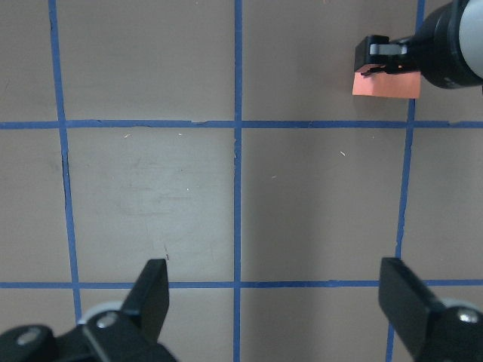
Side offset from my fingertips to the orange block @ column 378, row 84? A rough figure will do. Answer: Right: 6 inches.
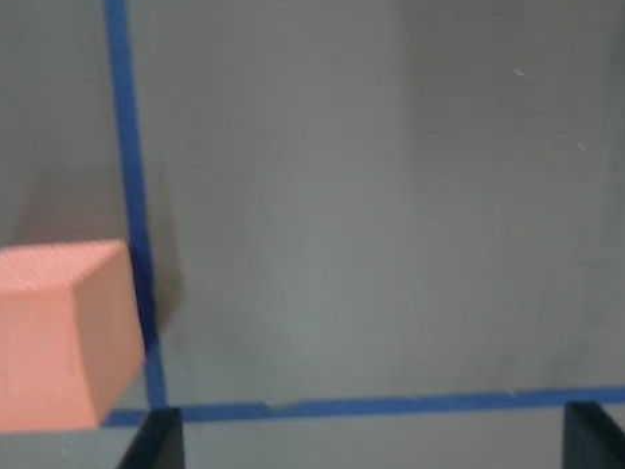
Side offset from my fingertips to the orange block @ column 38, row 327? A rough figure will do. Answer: Left: 5 inches.
